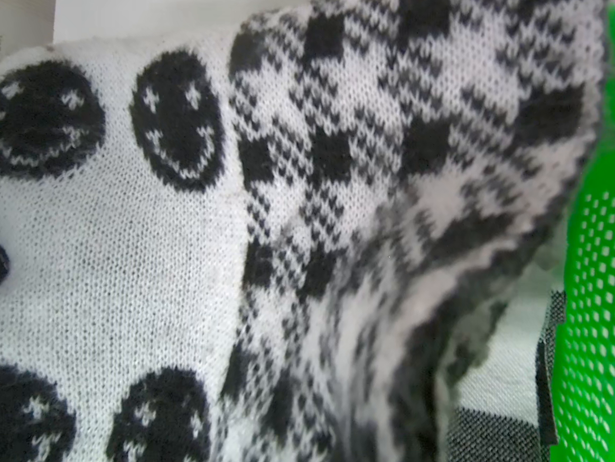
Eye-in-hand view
Operator: the depth at the spot at (176, 19)?
Robot: 38.1 centimetres
Operator: how far away is the spot at (510, 448) from the camera in this shot
Robot: 15.1 centimetres
Operator: Give me the range from the camera to the spot at (20, 404).
Robot: 18.2 centimetres
